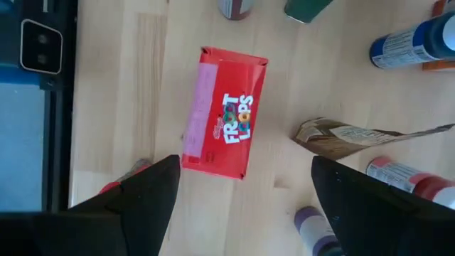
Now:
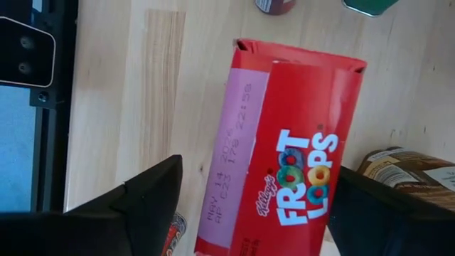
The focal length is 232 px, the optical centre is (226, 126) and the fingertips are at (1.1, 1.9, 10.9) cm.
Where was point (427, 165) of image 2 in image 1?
[333, 125]
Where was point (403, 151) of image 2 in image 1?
[323, 119]
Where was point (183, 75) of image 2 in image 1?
[166, 63]
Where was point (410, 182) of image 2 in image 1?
[317, 135]
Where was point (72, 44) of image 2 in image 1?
[73, 39]
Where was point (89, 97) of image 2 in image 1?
[89, 82]
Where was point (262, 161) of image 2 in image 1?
[216, 110]
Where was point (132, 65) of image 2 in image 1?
[125, 56]
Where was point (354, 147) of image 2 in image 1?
[294, 118]
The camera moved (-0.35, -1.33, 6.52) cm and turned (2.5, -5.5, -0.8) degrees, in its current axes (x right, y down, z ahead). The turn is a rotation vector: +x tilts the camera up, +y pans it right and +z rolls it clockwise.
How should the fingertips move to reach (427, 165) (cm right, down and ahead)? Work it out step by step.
Match in image 1: (333, 125)
Lens distortion: small
Corrected for the turn = (333, 125) rotated by (-2.5, 5.5, 0.8) degrees = (361, 137)
Parallax in x = 361 - 427 = -66 px
Pixels from centre = 361 - 226 = 135 px
Depth = (focal length × move right - pixels from centre × move ahead) / parallax = (232 × (-0.35) - 135 × 6.52) / (-66) = (-81.2 - 880.2) / (-66) = -961.4 / (-66) = 14.6 cm
Right of the camera ≈ 12.8 cm
Down from the camera ≈ 2.5 cm
Offset = (right, down, depth) - fingertips = (12.8, 2.5, 14.6) - (1.1, 1.9, 10.9) = (11.7, 0.6, 3.7) cm
Between the fingers? no
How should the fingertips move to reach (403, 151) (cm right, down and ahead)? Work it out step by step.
Match in image 1: (323, 119)
Lens distortion: small
Corrected for the turn = (323, 119) rotated by (-2.5, 5.5, 0.8) degrees = (350, 131)
Parallax in x = 350 - 403 = -53 px
Pixels from centre = 350 - 226 = 124 px
Depth = (focal length × move right - pixels from centre × move ahead) / parallax = (232 × (-0.35) - 124 × 6.52) / (-53) = (-81.2 - 808.48) / (-53) = -889.68 / (-53) = 16.8 cm
Right of the camera ≈ 13.0 cm
Down from the camera ≈ 1.8 cm
Offset = (right, down, depth) - fingertips = (13.0, 1.8, 16.8) - (1.1, 1.9, 10.9) = (11.9, -0.1, 5.9) cm
Between the fingers? no
